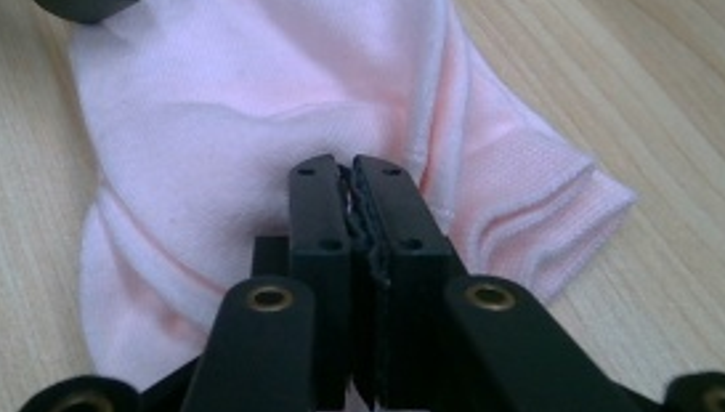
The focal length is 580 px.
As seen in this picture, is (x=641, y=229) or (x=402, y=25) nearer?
(x=402, y=25)

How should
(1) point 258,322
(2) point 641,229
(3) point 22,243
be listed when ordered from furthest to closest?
(2) point 641,229
(3) point 22,243
(1) point 258,322

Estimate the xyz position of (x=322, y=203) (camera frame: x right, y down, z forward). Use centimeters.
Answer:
(-0.6, 0.0, 7.9)

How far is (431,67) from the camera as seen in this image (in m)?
0.103

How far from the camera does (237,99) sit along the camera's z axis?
0.343 ft

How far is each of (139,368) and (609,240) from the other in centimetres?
9.8

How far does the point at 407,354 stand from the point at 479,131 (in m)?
0.056

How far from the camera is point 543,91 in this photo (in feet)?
0.466

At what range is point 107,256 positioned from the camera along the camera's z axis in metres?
0.090

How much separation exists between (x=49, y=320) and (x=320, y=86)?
2.65 inches

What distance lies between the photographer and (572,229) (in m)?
0.112

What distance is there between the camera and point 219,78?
4.14 inches

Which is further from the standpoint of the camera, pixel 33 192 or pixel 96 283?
pixel 33 192

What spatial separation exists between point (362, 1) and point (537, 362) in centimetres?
7.3

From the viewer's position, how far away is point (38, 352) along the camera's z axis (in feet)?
0.332

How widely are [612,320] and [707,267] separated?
26 millimetres

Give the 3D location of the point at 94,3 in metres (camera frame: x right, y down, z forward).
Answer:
(-0.053, -0.040, 0.106)

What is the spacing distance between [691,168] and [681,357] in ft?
0.144

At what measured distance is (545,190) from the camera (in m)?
0.108

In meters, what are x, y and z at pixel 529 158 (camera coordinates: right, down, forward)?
(0.030, -0.009, 0.111)

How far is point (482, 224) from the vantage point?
0.344 ft

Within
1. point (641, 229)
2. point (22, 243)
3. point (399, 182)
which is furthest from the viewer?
point (641, 229)
